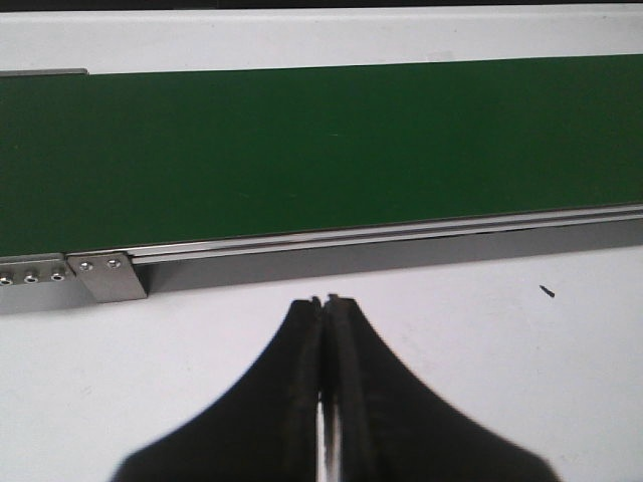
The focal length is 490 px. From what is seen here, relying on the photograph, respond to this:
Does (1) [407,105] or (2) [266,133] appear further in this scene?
(1) [407,105]

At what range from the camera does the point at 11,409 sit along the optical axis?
12.13 inches

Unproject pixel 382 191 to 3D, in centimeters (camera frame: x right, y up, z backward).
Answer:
(4.1, 1.9, -33.5)

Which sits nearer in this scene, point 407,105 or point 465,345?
point 465,345

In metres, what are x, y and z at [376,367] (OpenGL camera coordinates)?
(0.009, -0.025, -0.083)

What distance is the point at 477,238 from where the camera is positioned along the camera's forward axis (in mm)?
405

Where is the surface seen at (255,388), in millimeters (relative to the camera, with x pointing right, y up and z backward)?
(-10, -26, -77)

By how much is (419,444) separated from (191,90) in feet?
1.146

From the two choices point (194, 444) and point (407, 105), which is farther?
point (407, 105)

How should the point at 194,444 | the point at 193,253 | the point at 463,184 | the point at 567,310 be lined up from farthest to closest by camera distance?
the point at 567,310, the point at 463,184, the point at 193,253, the point at 194,444

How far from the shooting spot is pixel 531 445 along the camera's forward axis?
12.78 inches

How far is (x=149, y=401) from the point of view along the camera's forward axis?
1.045ft

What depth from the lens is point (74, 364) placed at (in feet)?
1.070

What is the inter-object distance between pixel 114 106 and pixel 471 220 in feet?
0.864

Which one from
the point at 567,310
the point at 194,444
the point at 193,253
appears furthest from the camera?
the point at 567,310

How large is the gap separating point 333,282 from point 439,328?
0.278 feet

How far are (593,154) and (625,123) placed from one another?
4.8cm

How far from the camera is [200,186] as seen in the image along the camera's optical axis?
0.326m

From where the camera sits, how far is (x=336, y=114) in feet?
1.211

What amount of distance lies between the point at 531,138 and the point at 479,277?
0.370 feet

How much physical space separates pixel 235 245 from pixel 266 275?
67mm

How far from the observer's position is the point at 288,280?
1.219 ft

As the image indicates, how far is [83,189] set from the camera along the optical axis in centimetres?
31.7
